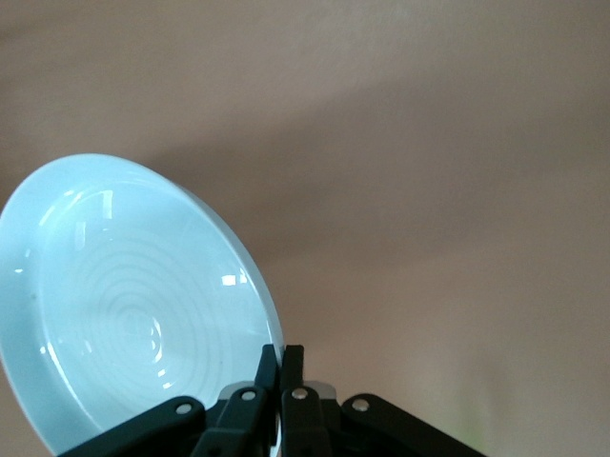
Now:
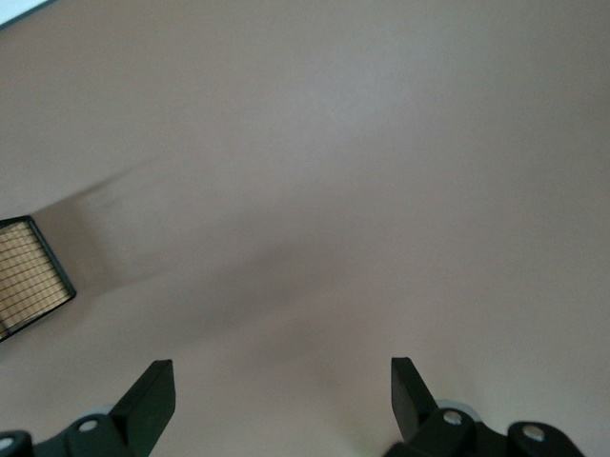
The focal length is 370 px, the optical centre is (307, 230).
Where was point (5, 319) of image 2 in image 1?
out of view
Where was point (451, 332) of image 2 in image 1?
[497, 353]
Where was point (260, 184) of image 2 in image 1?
[257, 96]
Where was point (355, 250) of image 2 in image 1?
[392, 227]
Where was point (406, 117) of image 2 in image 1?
[531, 13]
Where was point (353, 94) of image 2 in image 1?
out of view
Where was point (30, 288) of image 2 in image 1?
out of view
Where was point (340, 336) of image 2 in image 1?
[345, 343]
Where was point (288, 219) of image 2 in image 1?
[295, 164]
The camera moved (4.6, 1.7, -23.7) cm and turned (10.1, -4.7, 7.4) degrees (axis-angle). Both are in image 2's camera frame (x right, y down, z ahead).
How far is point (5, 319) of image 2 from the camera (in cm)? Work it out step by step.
In image 1: out of view, so can't triangulate
Depth ≈ 55.6 cm
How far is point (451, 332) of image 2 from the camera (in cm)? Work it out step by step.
In image 1: (497, 353)
Lens distortion: small
Without the rotation = (497, 353) rotated by (-10.1, 4.7, -7.4) degrees = (575, 407)
Parallax in x = 575 − 451 = 124 px
Pixels from centre = 575 − 307 = 268 px
Depth = (focal length × move right − pixels from centre × move ahead) ÷ parallax = (370 × 4.6 − 268 × (-23.7)) ÷ 124 = (1702 − (-6351.6)) ÷ 124 = 8053.6 ÷ 124 = 64.9 cm
